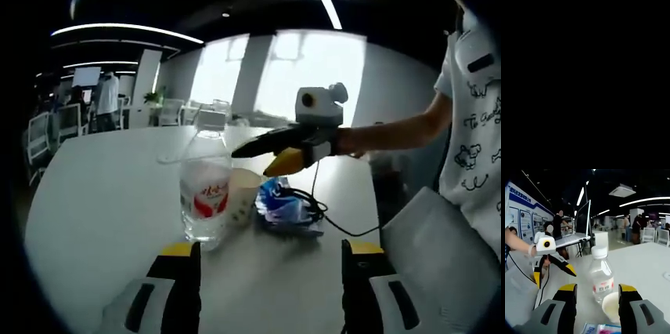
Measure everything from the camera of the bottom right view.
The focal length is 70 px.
Is the spot at 617,244 out past 220 centimeters from the camera? True or false?
true
Does the spot at 555,304 sit beyond the 9 centimeters mark from the camera? True or false?
false
Let me know the depth of the spot at 599,272. Give it in centimeters.
approximately 14.4 centimeters
What's the depth to the spot at 648,261, in centimeters?
approximately 33.0 centimeters
Estimate the camera's range to the spot at 656,235. Give it in centimeters.
approximately 170.0 centimeters
What's the 3D distance the spot at 599,272 to the spot at 555,304, in centimeters?
approximately 10.7 centimeters
